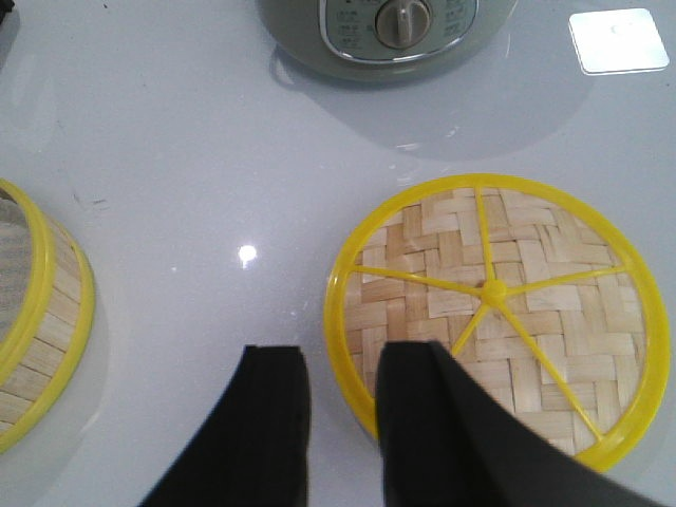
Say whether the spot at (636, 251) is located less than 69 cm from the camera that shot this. yep
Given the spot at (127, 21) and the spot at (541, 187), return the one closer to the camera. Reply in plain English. The spot at (541, 187) is the nearer one.
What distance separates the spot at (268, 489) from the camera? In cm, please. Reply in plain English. It's roughly 6.6 cm from the lens.
